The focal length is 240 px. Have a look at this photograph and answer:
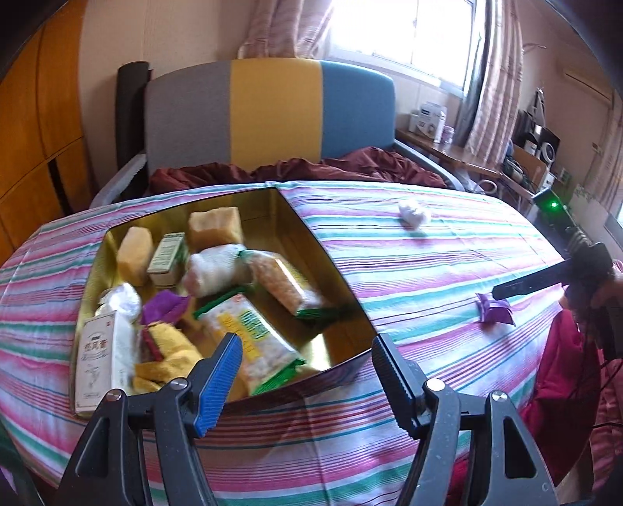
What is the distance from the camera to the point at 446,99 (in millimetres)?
1106

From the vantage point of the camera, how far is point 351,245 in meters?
0.338

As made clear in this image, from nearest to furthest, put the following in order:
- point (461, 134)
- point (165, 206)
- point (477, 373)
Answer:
point (477, 373) < point (165, 206) < point (461, 134)

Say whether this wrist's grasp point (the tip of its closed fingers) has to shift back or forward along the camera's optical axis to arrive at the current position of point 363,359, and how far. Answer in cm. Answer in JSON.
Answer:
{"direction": "forward", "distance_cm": 4.3}

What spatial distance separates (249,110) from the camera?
2.494ft

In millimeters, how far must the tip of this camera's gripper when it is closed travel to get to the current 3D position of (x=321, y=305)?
95

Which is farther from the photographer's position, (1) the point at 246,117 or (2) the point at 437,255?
(1) the point at 246,117

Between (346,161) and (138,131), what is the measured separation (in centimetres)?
90.2

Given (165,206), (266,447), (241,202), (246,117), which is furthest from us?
(246,117)

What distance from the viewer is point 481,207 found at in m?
0.542

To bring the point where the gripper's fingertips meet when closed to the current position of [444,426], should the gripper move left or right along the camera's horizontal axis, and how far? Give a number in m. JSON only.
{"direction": "right", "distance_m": 0.041}

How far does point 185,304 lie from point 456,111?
76.49 inches

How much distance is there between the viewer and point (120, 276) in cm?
26.1

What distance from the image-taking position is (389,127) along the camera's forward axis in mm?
921

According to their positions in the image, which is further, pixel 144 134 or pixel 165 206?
pixel 144 134

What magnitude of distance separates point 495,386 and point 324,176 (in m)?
0.504

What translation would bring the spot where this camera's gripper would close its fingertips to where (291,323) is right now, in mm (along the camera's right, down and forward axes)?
(-15, 18, 110)

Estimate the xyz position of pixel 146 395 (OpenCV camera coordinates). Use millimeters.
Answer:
(-60, 46, 66)

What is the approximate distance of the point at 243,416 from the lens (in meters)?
0.167

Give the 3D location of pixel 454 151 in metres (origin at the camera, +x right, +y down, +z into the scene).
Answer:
(0.833, -0.673, 1.028)

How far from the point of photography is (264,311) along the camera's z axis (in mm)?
248

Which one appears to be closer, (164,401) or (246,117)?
(164,401)

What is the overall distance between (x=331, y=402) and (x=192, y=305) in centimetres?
17.8

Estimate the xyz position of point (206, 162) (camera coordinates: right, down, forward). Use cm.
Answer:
(-40.2, -44.2, 83.5)

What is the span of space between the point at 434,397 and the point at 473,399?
0.020 meters

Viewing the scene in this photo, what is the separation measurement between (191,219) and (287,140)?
2.498ft

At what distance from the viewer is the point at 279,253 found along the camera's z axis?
0.316 metres
